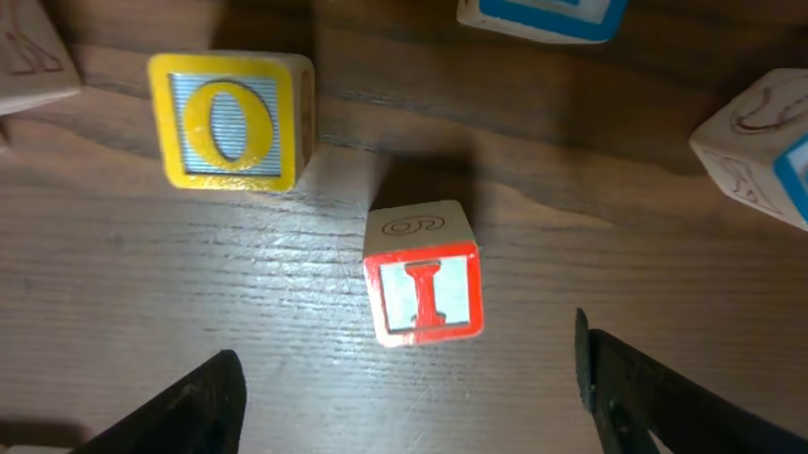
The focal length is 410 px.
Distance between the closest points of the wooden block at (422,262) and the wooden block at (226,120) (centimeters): 2.4
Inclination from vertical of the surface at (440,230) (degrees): 0
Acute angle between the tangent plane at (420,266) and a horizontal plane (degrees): 4
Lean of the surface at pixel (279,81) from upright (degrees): 87
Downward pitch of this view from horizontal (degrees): 65
